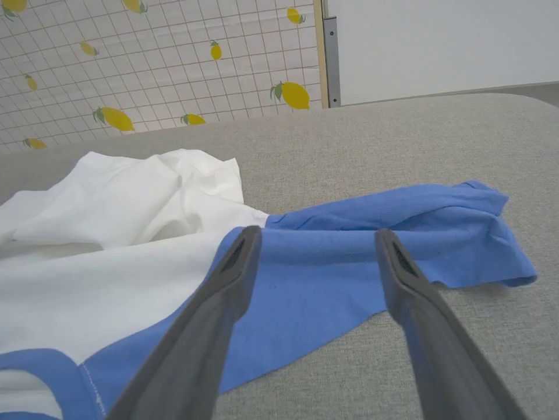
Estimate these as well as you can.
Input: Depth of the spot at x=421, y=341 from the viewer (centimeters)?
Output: 6.4 cm
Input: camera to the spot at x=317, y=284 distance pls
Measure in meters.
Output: 0.190 m
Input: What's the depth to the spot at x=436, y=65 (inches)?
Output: 37.1 in
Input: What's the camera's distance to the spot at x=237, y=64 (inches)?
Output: 33.2 in
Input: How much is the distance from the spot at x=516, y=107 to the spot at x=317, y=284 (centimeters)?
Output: 36.9 cm
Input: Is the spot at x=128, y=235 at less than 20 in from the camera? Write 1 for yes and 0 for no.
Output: 1
